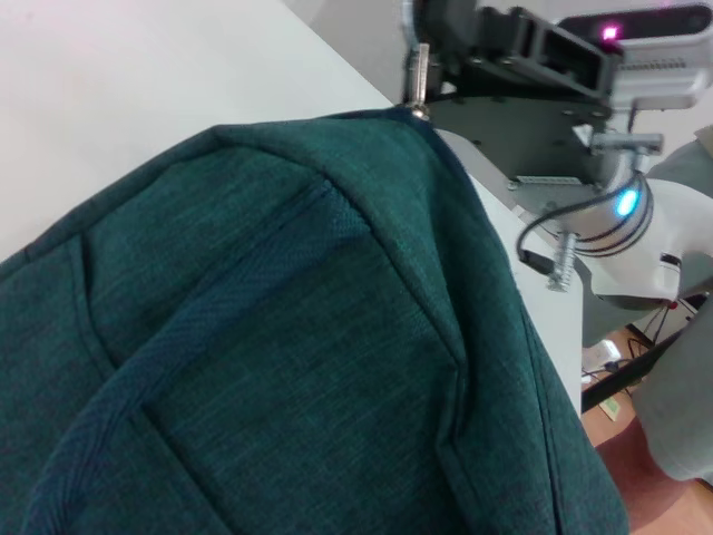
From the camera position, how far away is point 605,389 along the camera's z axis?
1276mm

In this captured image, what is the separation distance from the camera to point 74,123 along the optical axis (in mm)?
430

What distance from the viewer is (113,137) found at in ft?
1.460

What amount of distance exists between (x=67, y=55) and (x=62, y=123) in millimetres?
68

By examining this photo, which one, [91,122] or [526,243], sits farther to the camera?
[526,243]

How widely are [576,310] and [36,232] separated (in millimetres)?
561

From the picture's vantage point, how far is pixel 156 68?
1.698ft

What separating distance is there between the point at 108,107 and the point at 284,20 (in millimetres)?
303

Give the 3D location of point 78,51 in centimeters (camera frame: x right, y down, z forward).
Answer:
(-18.7, -15.1, 47.2)

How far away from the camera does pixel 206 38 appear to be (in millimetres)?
588

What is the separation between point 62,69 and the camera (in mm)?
451

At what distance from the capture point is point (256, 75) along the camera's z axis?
0.605 meters

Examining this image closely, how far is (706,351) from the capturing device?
2.647 feet

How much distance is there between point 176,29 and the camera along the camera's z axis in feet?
1.860

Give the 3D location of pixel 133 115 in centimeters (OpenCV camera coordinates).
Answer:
(-14.9, -10.7, 47.0)

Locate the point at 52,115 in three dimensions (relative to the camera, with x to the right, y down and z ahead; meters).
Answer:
(-0.183, -0.096, 0.423)

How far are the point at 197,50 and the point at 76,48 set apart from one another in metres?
0.118

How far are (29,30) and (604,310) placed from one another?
2.325 ft

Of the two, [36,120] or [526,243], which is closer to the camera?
[36,120]

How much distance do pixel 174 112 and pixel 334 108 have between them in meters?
0.200
